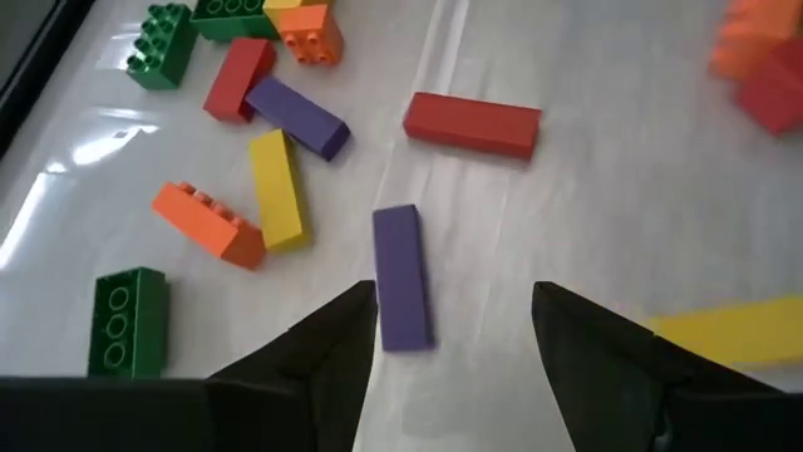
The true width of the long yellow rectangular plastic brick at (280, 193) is 27 mm.
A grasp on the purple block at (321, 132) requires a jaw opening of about 24 mm.
